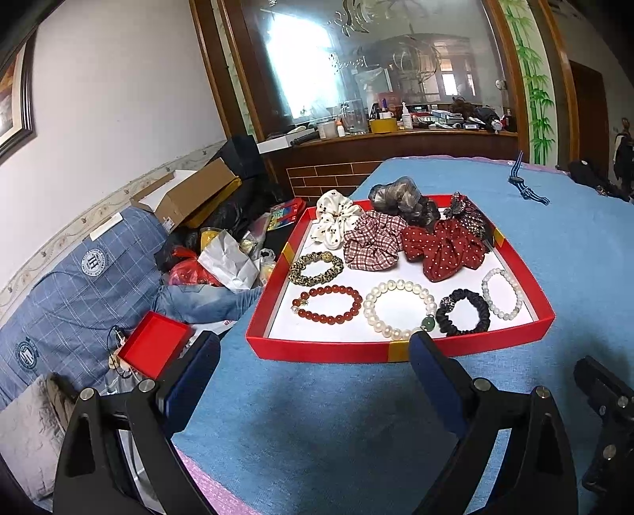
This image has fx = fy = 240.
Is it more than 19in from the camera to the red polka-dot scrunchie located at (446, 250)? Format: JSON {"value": false}
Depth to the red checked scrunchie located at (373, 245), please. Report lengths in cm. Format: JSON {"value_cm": 26.6}
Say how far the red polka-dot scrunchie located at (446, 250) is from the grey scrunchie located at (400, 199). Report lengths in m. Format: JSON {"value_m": 0.093}
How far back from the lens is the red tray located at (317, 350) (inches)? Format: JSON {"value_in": 7.0}
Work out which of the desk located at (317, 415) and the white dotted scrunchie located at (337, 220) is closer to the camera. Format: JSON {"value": "desk"}
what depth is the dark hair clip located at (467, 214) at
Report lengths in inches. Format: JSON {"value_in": 10.0}
